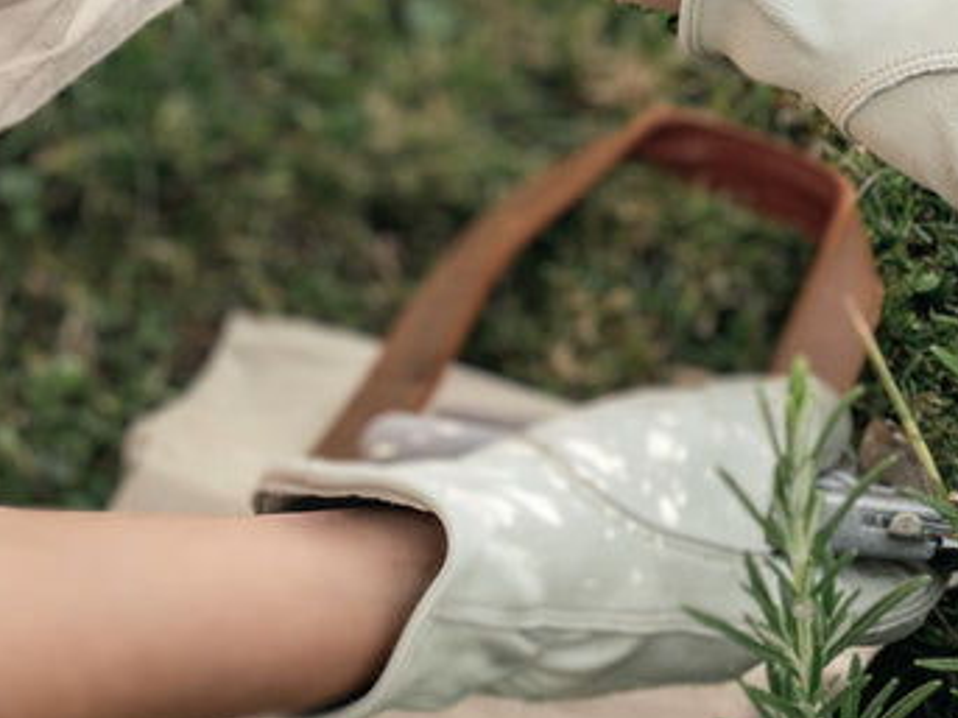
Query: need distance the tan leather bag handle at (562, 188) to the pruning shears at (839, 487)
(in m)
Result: Estimated: 0.30 metres.
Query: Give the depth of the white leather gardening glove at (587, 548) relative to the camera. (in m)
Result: 0.83 metres from the camera.
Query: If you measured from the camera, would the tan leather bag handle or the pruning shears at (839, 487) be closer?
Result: The pruning shears is nearer.
